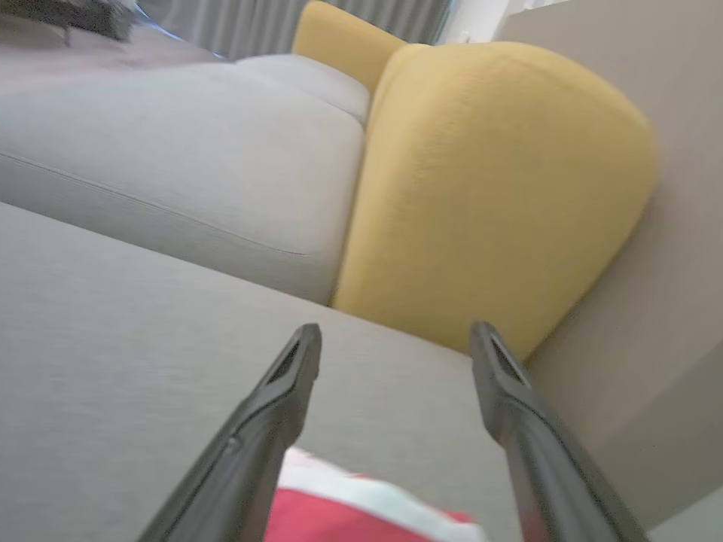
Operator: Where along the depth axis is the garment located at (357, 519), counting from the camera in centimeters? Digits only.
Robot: 17.9
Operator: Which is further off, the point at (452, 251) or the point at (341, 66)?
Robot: point at (341, 66)
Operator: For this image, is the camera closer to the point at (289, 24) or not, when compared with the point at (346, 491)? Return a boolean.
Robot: False
